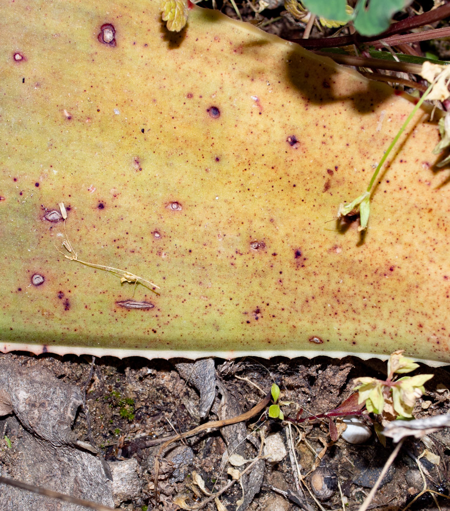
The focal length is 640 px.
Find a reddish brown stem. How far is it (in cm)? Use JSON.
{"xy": [324, 416], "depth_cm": 21.3}
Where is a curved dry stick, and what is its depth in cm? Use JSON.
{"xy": [205, 427], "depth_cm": 21.2}
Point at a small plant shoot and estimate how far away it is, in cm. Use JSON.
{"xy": [393, 389], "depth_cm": 18.3}
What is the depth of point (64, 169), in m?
0.18
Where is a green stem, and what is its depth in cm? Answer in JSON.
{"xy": [399, 136], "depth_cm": 17.6}
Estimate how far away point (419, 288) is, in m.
0.18
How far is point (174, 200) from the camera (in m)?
0.18
